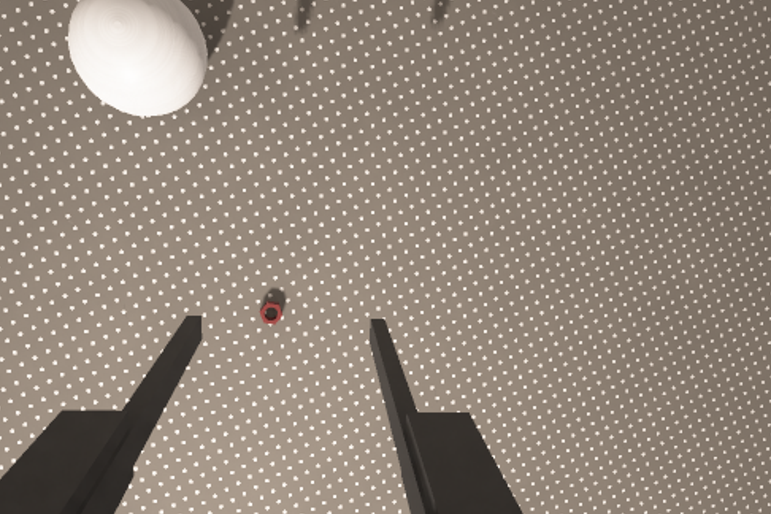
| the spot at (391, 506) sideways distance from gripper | 0.062 m to the right |
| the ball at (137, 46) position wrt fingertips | 0.070 m to the left, 0.112 m up and 0.058 m forward |
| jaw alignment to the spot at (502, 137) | 0.138 m to the right and 0.069 m up |
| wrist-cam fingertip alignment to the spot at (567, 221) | 0.187 m to the right and 0.012 m up |
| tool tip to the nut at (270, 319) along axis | 0.096 m |
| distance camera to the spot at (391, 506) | 0.287 m |
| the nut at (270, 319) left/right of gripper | Left |
